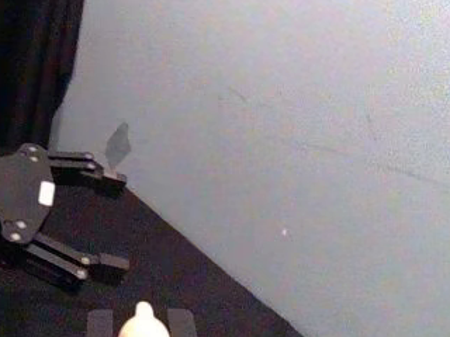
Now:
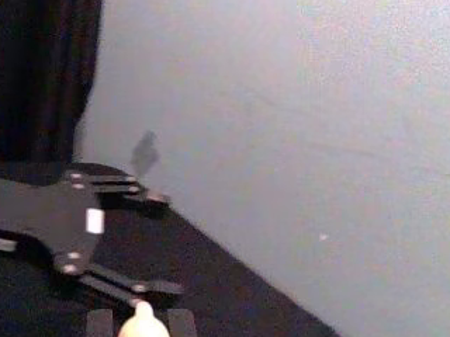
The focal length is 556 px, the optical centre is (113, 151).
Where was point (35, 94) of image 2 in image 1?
[12, 82]
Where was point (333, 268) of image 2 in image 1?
[294, 263]
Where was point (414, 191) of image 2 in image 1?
[374, 187]
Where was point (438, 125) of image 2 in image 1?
[399, 122]
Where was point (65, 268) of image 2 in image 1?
[12, 237]
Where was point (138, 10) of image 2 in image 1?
[118, 2]
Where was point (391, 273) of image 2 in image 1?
[349, 268]
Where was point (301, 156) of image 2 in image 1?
[268, 151]
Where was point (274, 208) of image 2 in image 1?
[240, 202]
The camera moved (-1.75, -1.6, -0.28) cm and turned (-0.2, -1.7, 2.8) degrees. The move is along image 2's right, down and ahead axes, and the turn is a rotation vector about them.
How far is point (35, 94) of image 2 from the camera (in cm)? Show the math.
Match in image 1: (12, 82)
Lens distortion: small
With the camera's turn undone = (12, 82) rotated by (0.2, 1.7, -2.8) degrees = (26, 85)
Parallax in x = 26 - 35 = -9 px, too small to triangulate
Depth ≈ 97.7 cm
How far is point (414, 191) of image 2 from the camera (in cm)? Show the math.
Match in image 1: (374, 187)
Lens distortion: small
With the camera's turn undone = (374, 187) rotated by (0.2, 1.7, -2.8) degrees = (396, 172)
Parallax in y = 172 - 191 = -19 px
Pixels from centre = 172 - 151 = 21 px
Depth = (focal length × move down - pixels from centre × move ahead) / parallax = (556 × (-1.6) - 21 × (-0.28)) / (-19) = (-889.6 - (-5.88)) / (-19) = -883.72 / (-19) = 46.5 cm
